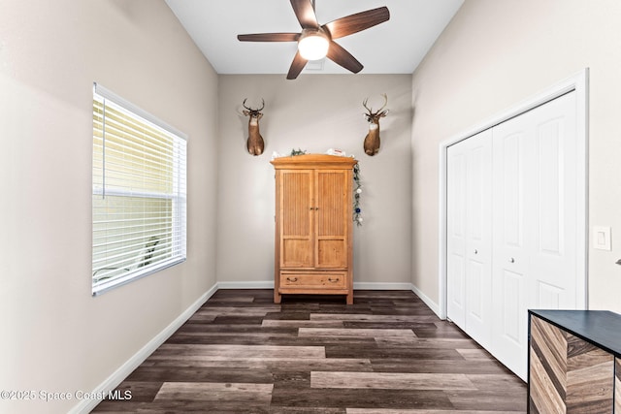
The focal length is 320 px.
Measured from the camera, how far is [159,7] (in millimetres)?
2793

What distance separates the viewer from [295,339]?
9.54 feet

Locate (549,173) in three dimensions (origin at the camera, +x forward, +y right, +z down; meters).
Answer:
(1.97, 1.46, -0.21)

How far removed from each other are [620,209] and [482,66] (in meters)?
1.66

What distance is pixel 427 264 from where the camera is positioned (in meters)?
3.96

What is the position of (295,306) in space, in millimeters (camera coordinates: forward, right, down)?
(3861, -180, 1196)

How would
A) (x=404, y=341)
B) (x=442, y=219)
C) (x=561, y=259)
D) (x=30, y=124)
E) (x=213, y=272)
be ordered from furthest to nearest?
(x=213, y=272) → (x=442, y=219) → (x=404, y=341) → (x=561, y=259) → (x=30, y=124)

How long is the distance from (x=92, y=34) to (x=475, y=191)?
308 cm

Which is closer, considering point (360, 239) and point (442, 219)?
point (442, 219)

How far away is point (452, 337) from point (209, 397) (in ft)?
7.08

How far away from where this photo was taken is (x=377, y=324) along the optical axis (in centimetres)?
330

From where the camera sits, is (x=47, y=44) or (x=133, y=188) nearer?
(x=47, y=44)

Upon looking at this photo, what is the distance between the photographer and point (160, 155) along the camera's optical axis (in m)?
2.91

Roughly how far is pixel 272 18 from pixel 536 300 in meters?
3.28

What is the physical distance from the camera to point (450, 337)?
2969 mm

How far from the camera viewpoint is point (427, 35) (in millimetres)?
3523

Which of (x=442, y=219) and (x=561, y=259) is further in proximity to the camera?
(x=442, y=219)

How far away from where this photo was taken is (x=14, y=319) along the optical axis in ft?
4.69

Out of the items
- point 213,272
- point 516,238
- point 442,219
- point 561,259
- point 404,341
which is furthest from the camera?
point 213,272

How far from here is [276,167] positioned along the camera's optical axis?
3949 mm

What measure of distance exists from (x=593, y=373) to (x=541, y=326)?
0.85 ft

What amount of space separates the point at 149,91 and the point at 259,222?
238 centimetres

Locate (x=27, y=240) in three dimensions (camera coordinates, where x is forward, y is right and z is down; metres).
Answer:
(1.50, -1.31, 0.16)
